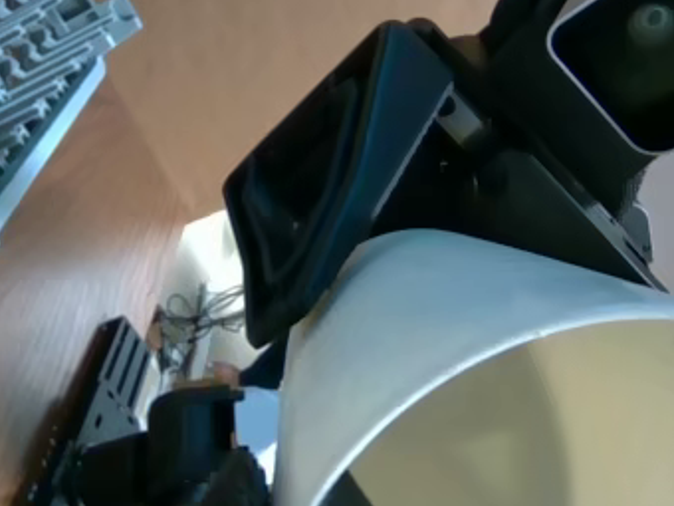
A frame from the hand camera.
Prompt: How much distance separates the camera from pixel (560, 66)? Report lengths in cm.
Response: 17.1 cm.

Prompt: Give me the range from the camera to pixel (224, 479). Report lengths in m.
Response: 0.083 m.

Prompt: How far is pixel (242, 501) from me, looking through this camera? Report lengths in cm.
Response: 7.8 cm.

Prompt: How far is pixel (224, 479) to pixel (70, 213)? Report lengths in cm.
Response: 65.3 cm.

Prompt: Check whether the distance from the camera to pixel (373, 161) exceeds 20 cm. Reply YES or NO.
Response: NO.

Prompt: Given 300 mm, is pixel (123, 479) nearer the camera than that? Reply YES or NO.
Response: NO.

